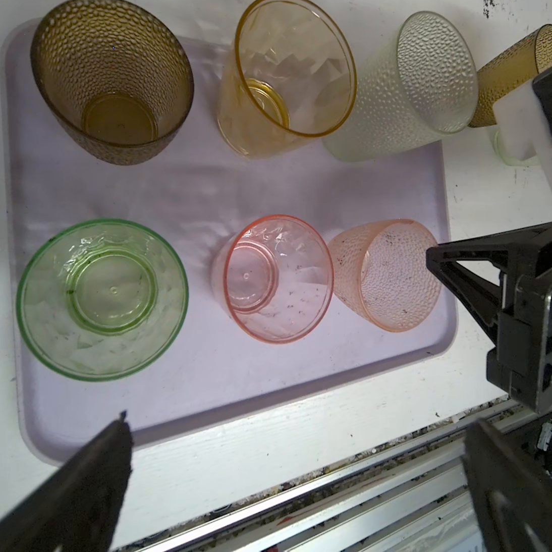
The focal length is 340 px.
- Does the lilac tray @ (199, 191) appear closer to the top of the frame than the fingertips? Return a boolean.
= True
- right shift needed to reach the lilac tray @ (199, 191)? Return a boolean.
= False
